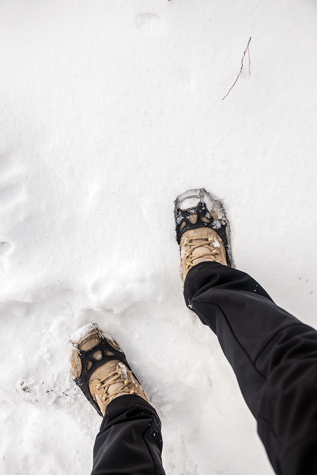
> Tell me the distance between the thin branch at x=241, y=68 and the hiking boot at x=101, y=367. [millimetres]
Approx. 745mm
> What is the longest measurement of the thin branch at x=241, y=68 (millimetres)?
Approx. 150mm
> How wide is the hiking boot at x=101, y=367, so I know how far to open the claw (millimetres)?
Approx. 131mm
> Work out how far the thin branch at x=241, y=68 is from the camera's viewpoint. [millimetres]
Approx. 679mm
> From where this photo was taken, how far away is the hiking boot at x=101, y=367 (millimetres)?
Approx. 743mm
